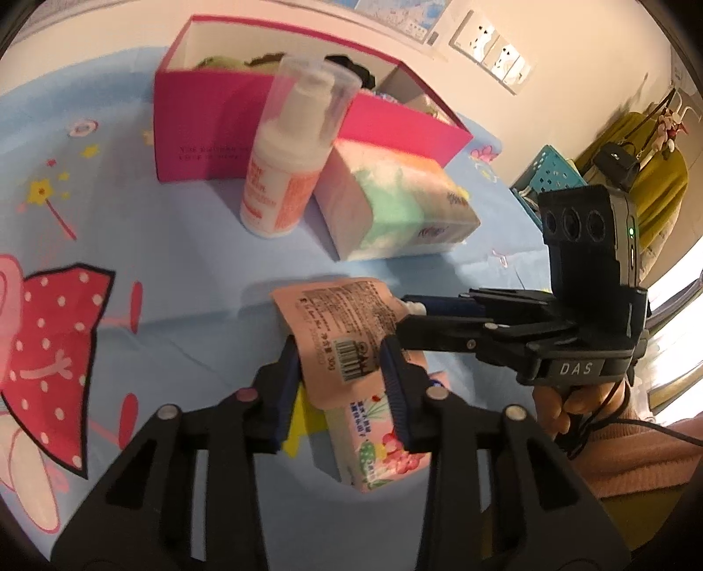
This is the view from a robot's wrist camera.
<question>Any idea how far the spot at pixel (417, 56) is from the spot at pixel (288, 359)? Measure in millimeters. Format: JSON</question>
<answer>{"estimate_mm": 470}</answer>
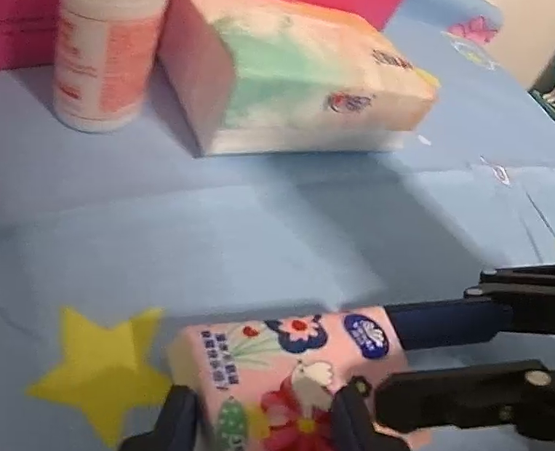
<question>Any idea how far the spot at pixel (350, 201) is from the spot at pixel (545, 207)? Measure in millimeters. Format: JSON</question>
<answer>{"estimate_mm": 203}</answer>
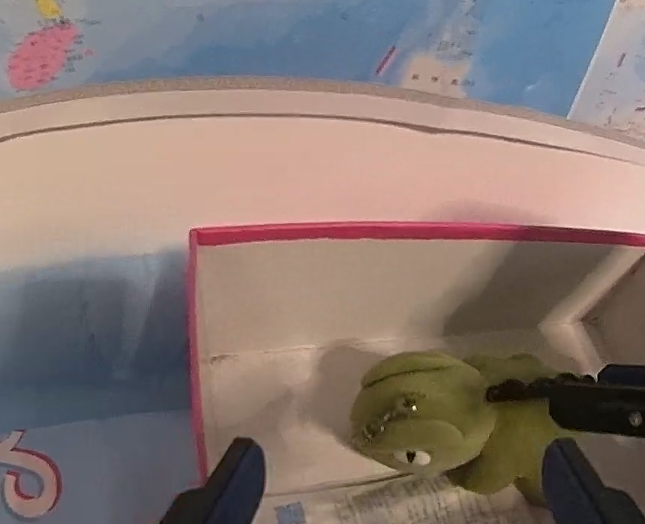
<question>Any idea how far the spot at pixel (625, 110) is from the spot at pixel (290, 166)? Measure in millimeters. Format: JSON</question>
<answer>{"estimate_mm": 206}</answer>
